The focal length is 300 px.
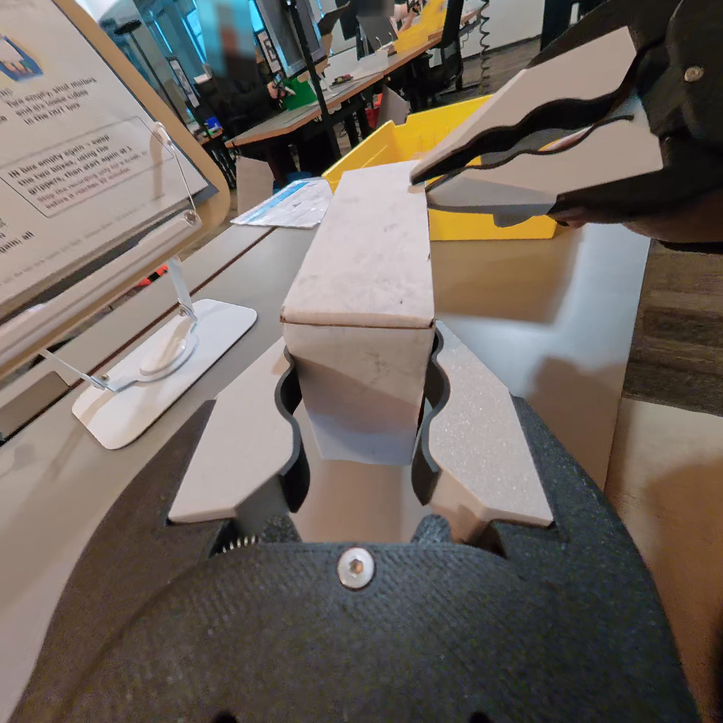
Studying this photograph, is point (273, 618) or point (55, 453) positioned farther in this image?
point (55, 453)

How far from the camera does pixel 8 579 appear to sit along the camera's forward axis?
0.250 metres

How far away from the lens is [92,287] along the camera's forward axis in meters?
0.246

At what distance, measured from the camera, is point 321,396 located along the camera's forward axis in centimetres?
12.9

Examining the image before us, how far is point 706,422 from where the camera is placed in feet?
0.852

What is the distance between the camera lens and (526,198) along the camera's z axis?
13.9cm

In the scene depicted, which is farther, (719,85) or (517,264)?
(517,264)

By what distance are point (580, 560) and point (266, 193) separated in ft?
9.822

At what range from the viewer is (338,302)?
103mm

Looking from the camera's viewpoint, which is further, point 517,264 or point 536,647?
point 517,264

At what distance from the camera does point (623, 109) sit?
5.87 inches

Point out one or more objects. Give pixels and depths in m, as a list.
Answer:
- yellow bin (395,144): 0.515 m
- shut white mailer box (363,297): 0.104 m

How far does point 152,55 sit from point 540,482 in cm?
740.9

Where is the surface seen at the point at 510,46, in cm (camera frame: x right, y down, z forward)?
(244.8, -517.1, 497.3)

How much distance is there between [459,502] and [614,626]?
0.028 metres

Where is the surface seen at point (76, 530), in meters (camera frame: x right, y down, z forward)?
(-0.247, 0.146, 0.263)

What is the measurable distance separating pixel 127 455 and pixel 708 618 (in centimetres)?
46.6

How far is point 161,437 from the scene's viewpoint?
0.310 meters
